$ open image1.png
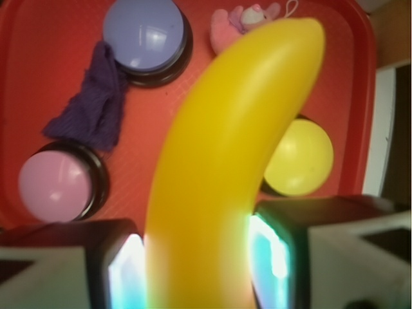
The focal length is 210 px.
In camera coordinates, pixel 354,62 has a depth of 212mm.
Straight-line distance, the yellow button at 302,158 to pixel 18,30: 317mm.
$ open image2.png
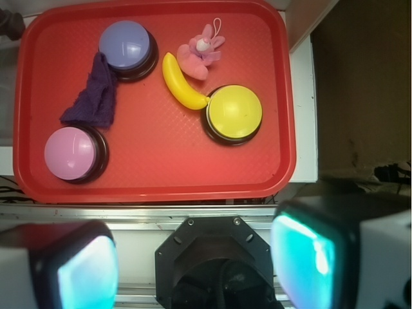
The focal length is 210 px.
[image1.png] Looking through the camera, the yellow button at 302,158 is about 182mm away.
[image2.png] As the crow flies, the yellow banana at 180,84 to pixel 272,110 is 138mm.
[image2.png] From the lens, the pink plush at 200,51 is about 278mm away.
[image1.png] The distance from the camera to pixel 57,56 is 207mm.
